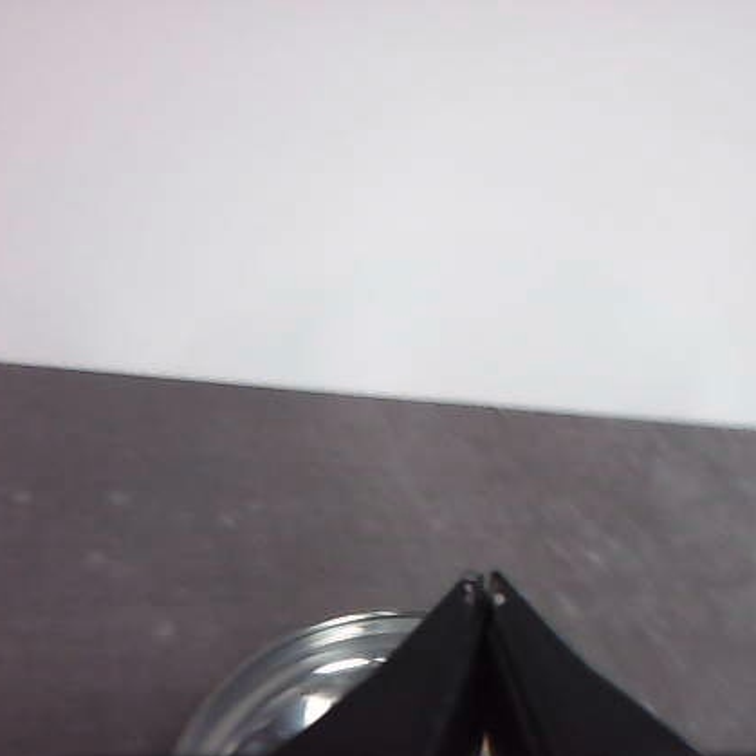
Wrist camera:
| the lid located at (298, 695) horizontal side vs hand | left |
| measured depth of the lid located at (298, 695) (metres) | 0.37 |
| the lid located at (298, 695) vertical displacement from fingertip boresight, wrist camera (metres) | 0.17 down |
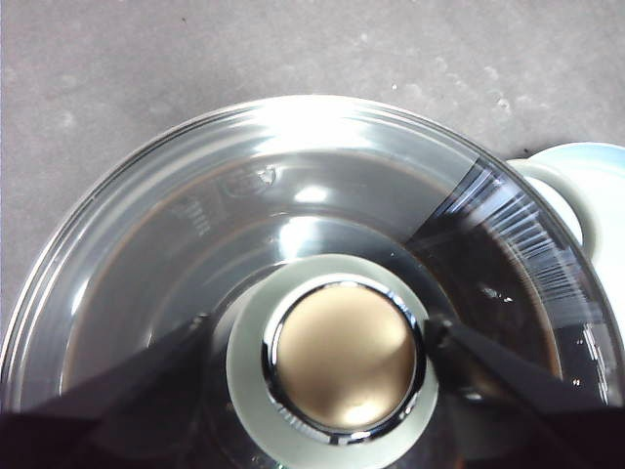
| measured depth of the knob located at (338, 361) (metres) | 0.12 |
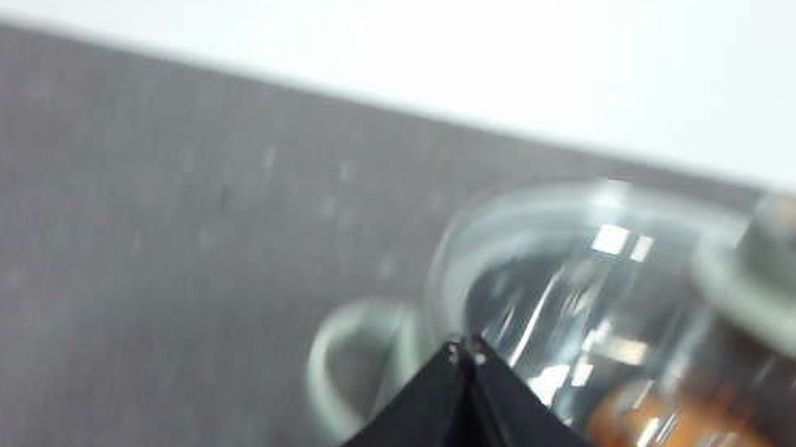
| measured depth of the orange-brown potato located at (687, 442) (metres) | 0.29 |
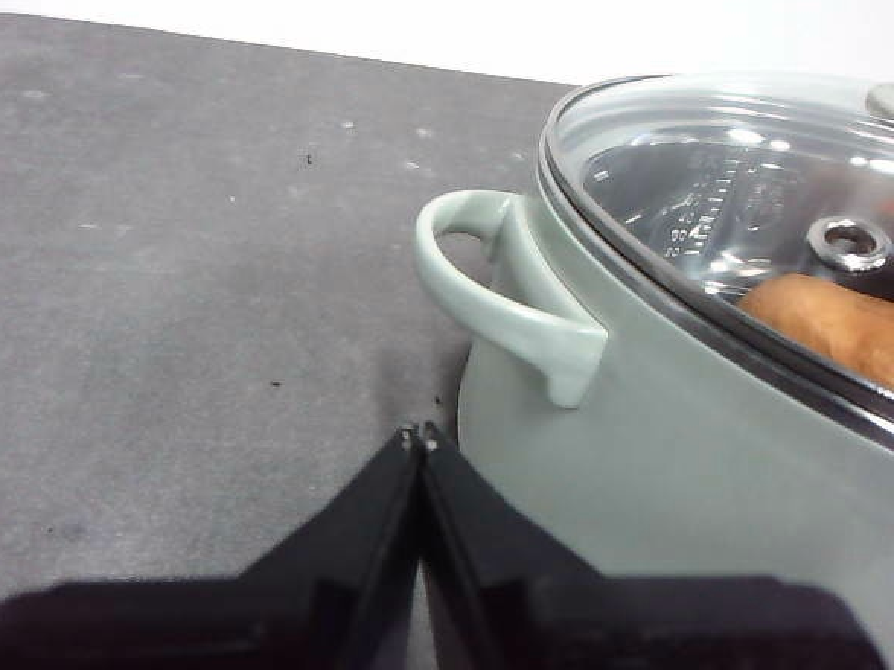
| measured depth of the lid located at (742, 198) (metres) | 0.30 |
